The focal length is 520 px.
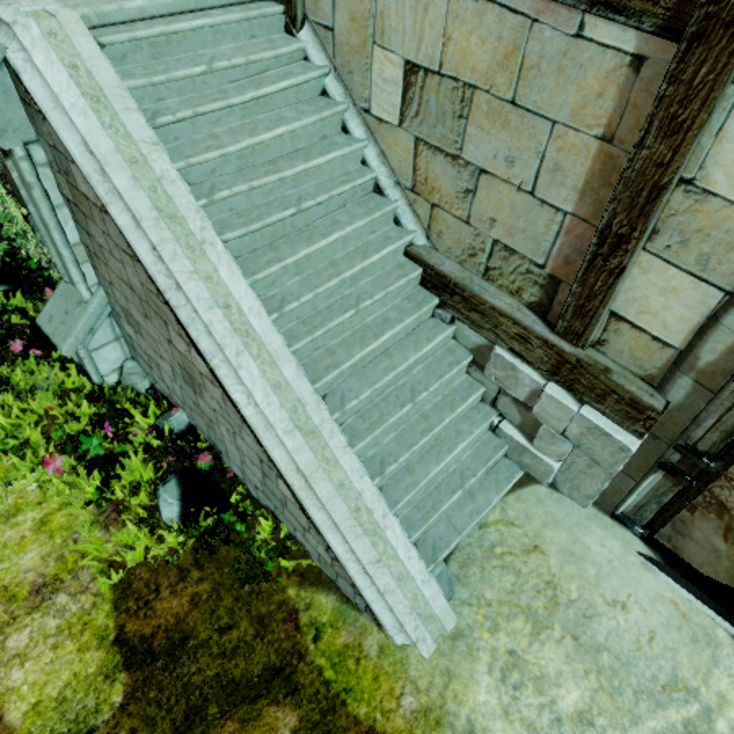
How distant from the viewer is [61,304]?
5.97m

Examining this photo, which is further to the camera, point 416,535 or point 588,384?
point 416,535

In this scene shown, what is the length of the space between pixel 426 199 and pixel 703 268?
2674mm

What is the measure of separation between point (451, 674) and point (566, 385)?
2.87 m

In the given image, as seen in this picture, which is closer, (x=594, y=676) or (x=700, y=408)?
(x=700, y=408)

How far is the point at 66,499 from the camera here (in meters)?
5.64

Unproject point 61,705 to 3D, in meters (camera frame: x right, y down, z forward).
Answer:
(-2.52, 2.81, 4.44)

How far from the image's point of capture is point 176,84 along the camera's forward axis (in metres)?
4.74

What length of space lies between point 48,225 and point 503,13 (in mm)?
4367

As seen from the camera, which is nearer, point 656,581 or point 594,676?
point 594,676

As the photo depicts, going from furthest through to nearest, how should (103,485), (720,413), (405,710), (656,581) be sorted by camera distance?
1. (103,485)
2. (656,581)
3. (405,710)
4. (720,413)

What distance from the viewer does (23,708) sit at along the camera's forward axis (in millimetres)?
4421

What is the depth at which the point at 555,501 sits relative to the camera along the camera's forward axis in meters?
5.66

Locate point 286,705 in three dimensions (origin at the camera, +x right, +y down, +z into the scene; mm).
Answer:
(-679, 2899, 4474)

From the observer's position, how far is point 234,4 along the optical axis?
518 cm

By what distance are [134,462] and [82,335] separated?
1.52 meters

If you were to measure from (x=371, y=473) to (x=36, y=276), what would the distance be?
591 centimetres

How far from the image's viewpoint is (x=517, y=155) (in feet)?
14.2

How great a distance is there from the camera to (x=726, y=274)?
11.8 feet

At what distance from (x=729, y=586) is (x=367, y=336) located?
14.8 feet

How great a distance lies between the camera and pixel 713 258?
3.60m

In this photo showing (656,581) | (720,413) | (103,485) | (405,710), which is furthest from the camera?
(103,485)

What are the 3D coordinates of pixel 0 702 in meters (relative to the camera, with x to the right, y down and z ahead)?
(-3.00, 2.76, 4.44)
